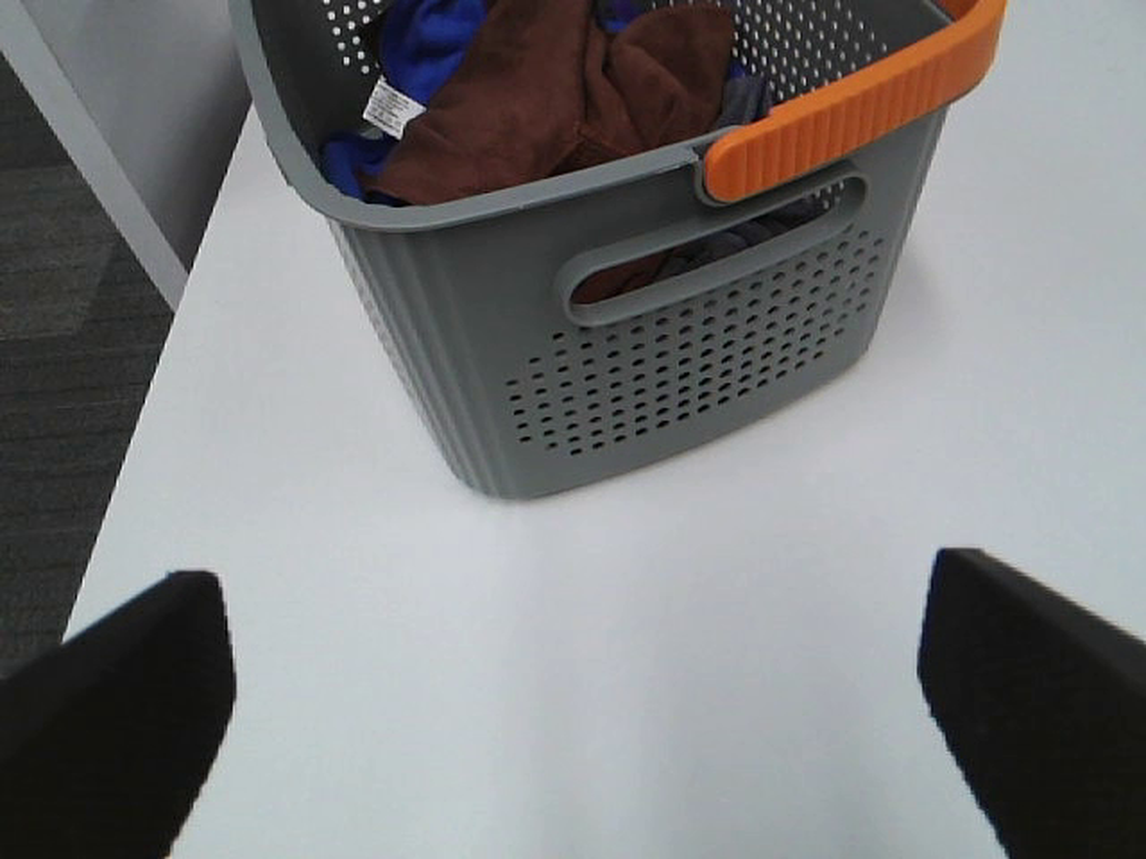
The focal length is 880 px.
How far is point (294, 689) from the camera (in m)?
0.382
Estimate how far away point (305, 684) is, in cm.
38.3
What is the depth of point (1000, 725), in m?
0.104
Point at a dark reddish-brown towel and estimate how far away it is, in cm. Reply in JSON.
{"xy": [555, 88], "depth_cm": 48.2}
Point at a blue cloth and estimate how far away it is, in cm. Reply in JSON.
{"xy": [421, 38], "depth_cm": 56.4}
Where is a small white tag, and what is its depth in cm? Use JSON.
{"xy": [389, 106], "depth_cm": 55.5}
